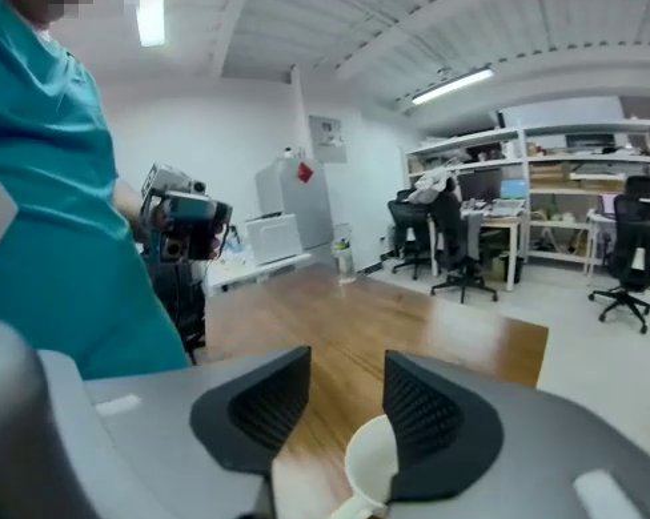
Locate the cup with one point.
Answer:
[372,463]

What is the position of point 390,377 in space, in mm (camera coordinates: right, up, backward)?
(34, -64, -96)

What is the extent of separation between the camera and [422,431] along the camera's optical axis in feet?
0.22

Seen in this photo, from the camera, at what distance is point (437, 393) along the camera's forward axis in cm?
6.0

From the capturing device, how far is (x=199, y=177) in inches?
77.25

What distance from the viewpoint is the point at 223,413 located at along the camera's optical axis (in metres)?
0.05

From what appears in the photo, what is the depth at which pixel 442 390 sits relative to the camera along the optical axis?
0.193ft

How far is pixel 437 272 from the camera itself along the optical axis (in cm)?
230.1

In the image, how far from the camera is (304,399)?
0.10 meters

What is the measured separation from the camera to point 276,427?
84mm
